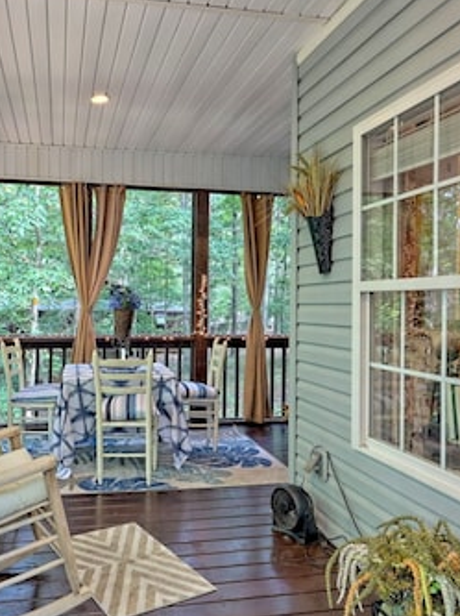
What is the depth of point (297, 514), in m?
3.02
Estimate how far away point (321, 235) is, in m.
3.08
